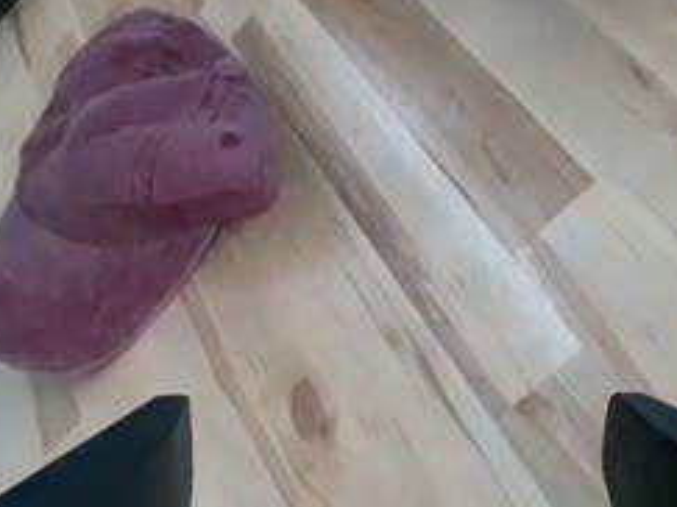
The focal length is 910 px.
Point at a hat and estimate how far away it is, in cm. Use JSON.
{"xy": [149, 151], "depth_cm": 41.8}
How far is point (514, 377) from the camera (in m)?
0.345
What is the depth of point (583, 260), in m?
0.346
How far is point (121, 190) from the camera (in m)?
0.424
